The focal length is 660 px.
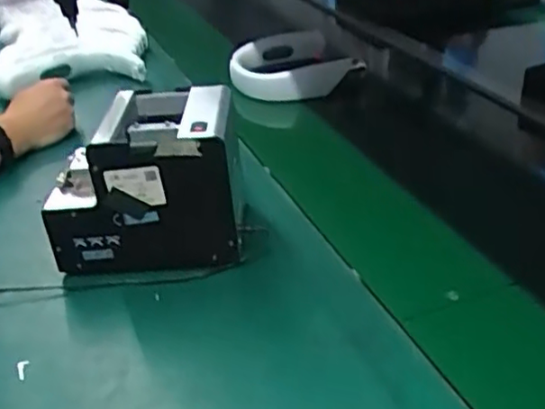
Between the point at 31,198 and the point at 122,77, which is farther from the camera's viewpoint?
the point at 122,77

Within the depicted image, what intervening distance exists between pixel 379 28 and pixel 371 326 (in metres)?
0.960

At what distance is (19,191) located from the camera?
0.854m

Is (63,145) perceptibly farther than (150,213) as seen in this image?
Yes

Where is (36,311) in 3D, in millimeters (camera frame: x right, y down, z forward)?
(-228, 103, 647)

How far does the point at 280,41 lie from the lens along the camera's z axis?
1.170 meters

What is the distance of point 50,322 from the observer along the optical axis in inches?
25.20

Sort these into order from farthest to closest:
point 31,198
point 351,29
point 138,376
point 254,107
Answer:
1. point 351,29
2. point 254,107
3. point 31,198
4. point 138,376

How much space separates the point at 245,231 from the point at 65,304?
7.55 inches

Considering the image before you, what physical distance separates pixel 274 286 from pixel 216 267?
6.2cm

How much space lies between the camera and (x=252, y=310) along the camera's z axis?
0.646 meters

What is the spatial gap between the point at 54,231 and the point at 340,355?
300mm

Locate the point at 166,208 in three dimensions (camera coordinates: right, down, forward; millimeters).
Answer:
(-103, 4, 643)

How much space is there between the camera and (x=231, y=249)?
0.665 metres

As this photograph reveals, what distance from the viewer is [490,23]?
1.555 metres

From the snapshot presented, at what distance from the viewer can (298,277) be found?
66.9 cm

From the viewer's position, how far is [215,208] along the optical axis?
2.108ft

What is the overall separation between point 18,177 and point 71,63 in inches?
14.22

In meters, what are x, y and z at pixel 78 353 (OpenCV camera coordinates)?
(-0.174, 0.134, 0.601)

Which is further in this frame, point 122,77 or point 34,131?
point 122,77

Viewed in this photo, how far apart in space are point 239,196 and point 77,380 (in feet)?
0.943

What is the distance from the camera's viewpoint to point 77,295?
664 millimetres

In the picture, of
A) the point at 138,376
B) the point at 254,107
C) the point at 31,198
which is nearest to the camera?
the point at 138,376
